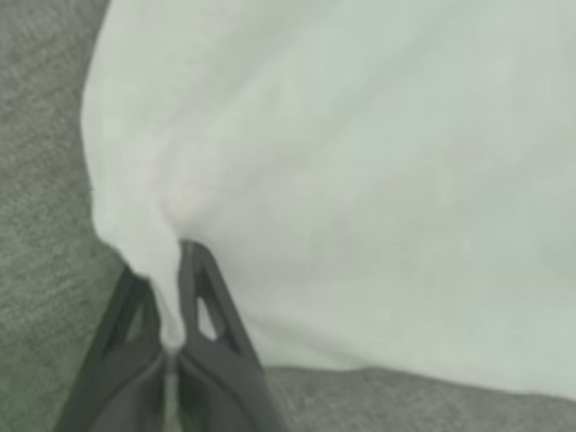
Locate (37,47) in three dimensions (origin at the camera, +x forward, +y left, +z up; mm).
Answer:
(83, 36, 25)

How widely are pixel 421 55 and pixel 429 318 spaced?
0.044 meters

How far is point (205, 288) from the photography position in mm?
91

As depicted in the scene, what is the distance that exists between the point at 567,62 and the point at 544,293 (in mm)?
39

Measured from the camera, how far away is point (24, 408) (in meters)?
0.092

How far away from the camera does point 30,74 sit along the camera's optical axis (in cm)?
8.4

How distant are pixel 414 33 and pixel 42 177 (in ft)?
0.201

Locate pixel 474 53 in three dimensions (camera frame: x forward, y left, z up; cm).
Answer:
(10.5, -2.9, 2.6)

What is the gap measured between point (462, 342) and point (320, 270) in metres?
0.030

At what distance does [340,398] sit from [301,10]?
0.211ft

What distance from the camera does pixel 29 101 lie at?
0.084 metres

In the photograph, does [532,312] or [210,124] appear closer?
[210,124]

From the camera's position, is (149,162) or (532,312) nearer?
(149,162)

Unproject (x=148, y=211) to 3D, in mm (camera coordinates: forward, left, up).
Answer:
(92, 21, 1)

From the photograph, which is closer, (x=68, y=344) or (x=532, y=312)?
(x=68, y=344)

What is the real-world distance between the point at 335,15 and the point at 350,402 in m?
0.064

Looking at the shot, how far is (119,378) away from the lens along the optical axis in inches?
3.04

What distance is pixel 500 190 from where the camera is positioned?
0.357 feet

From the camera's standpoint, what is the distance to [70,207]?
8.9 cm

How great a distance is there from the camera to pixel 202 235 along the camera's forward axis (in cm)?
9.5

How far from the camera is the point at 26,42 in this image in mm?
83
